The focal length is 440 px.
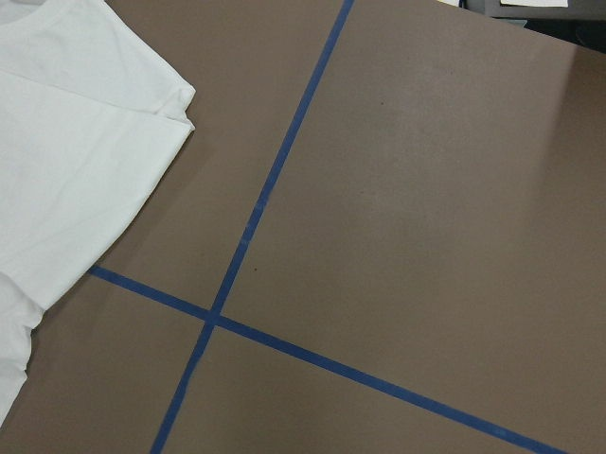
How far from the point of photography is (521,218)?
428 millimetres

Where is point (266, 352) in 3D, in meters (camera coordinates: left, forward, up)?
(0.035, 0.407, -0.118)

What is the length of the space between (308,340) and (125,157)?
257mm

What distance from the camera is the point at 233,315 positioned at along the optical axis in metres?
0.414

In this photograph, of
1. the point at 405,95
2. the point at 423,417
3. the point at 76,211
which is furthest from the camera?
the point at 405,95

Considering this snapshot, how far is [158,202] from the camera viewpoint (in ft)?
1.440

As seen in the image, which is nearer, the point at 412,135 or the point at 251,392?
the point at 251,392

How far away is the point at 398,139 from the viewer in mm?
448

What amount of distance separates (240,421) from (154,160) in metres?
0.261

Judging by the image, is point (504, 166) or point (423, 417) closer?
point (423, 417)

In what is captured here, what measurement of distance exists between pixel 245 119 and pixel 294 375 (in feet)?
0.851

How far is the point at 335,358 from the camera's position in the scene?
405mm

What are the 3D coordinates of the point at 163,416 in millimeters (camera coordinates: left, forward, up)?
(128, 397, -173)

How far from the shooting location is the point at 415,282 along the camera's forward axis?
41.8 cm

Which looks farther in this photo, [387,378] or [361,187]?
[361,187]

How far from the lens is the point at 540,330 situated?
16.02 inches

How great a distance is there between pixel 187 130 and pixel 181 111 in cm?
3.1

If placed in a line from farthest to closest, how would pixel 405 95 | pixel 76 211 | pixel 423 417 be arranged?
1. pixel 405 95
2. pixel 76 211
3. pixel 423 417

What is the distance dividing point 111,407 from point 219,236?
0.601 ft

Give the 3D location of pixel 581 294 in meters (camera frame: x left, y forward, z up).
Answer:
(-0.262, 0.413, -0.065)

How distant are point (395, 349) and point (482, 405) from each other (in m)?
0.091

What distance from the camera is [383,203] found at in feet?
1.424

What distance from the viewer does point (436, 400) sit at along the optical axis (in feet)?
1.299
